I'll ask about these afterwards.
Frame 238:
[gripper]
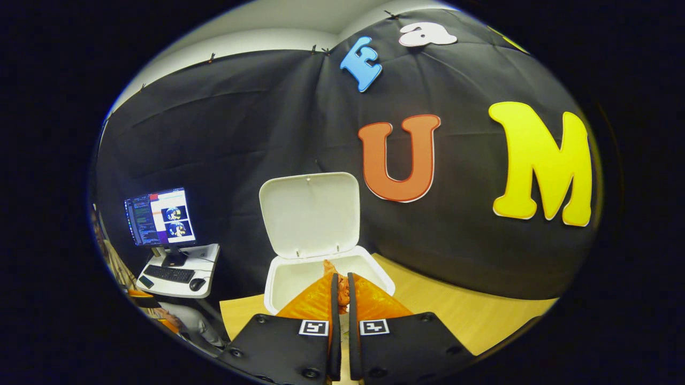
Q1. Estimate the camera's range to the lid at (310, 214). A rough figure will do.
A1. 324 millimetres

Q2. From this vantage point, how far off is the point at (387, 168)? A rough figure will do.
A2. 541 millimetres

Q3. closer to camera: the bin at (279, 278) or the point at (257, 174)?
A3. The bin at (279, 278)

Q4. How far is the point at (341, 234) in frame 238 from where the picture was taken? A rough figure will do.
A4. 354 millimetres

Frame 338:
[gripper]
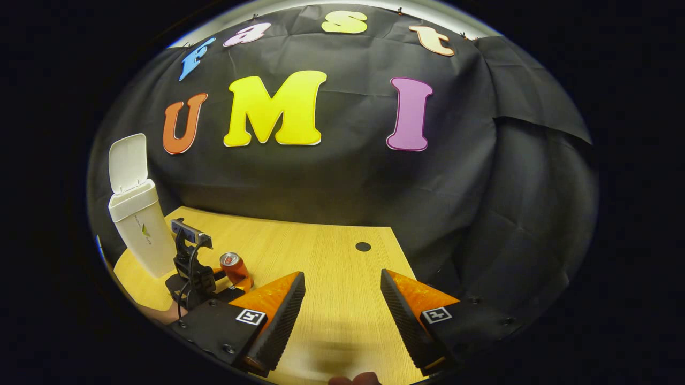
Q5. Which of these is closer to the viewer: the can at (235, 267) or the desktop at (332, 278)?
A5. The can

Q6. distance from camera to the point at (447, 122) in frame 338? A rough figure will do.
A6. 476 millimetres

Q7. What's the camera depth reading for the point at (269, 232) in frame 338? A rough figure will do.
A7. 593 millimetres

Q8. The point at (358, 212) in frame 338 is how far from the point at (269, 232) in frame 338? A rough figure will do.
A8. 348 millimetres

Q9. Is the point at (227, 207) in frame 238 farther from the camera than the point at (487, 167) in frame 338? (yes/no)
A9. Yes

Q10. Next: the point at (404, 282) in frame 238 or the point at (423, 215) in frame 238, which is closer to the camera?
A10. The point at (423, 215) in frame 238

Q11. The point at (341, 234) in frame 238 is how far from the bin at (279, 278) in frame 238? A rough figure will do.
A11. 172 millimetres

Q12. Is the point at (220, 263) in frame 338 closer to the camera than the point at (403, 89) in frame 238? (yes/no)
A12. Yes

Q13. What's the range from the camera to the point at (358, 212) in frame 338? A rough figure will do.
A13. 637 millimetres

